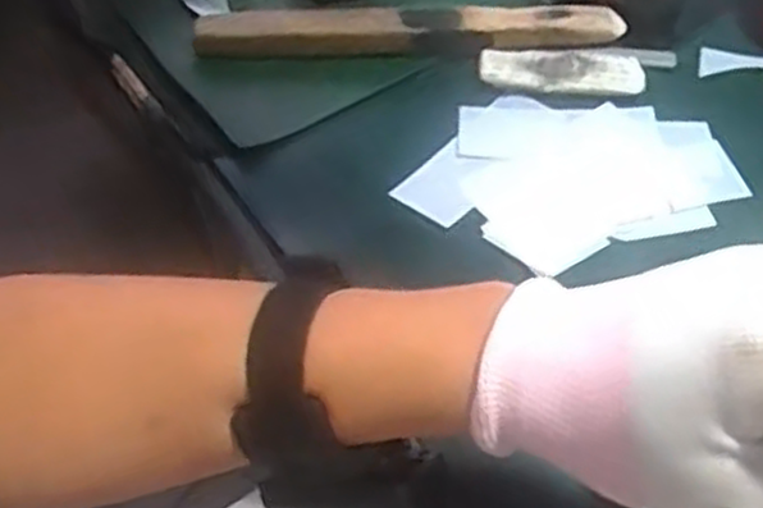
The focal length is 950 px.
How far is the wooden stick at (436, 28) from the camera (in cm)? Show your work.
Opposite edges: (192, 36), (628, 25)
True size ≈ 28.4 cm
Apparent size = √((628 - 192)² + (36 - 25)²) = 436 px
Depth = focal length · true size / apparent size = 950 · 28.4 / 436 = 61.9 cm
